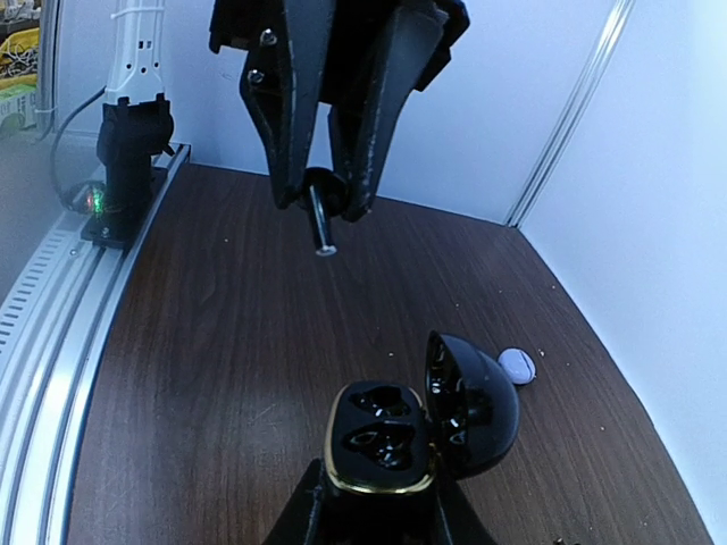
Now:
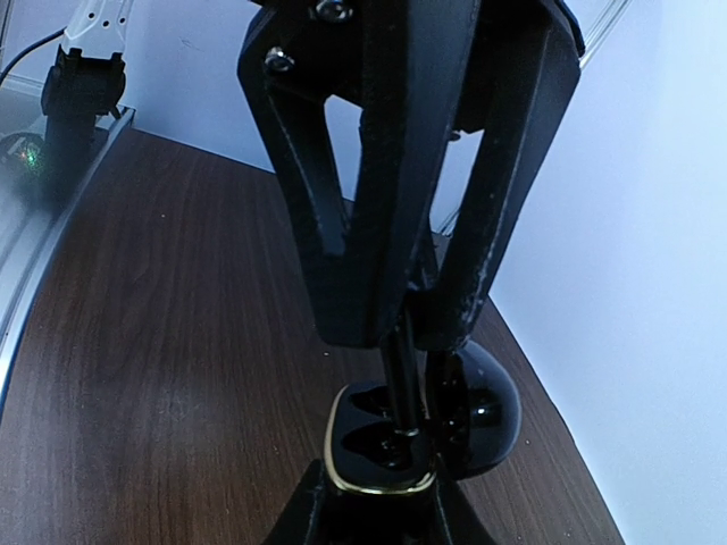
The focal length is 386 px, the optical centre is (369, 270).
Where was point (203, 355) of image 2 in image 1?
[271, 364]
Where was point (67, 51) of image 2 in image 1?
[115, 102]
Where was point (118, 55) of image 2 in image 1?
[161, 95]
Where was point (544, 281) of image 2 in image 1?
[612, 261]
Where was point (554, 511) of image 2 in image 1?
[630, 499]
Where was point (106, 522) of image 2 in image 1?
[178, 517]
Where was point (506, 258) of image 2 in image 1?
[572, 242]
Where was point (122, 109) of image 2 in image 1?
[177, 146]
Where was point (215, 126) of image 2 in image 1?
hidden
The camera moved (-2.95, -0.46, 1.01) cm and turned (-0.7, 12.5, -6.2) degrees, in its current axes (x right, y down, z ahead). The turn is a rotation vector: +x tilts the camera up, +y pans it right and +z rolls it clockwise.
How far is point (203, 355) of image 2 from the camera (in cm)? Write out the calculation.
Same point in image 1: (271, 364)
Lens distortion: too large to triangulate
Depth by eye ≈ 30.5 cm
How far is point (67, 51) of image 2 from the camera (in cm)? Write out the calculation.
Same point in image 1: (115, 102)
Lens distortion: too large to triangulate
Depth by eye ≈ 25.1 cm
